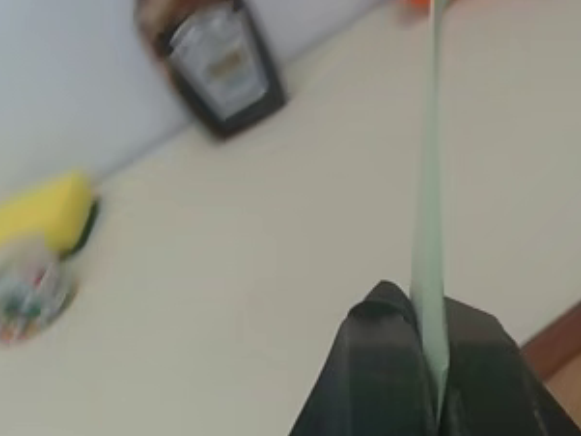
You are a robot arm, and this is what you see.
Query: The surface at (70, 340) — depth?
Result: 44.6 centimeters
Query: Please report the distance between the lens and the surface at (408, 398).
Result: 6.9 centimeters
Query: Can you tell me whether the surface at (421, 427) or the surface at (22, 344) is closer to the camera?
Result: the surface at (421, 427)
